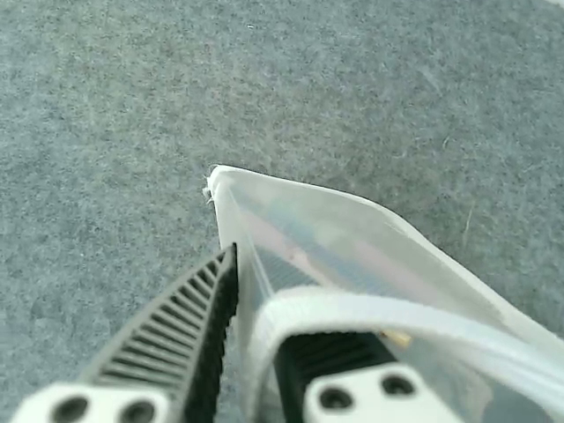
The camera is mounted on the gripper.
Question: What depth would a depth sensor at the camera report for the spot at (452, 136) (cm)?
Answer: 28.9 centimetres

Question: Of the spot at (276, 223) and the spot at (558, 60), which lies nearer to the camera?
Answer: The spot at (276, 223)

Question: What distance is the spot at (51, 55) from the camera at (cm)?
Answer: 27.1 centimetres

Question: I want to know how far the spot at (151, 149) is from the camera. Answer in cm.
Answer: 26.8 centimetres

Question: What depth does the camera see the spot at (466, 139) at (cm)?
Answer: 28.9 centimetres

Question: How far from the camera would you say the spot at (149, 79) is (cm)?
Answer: 27.7 centimetres

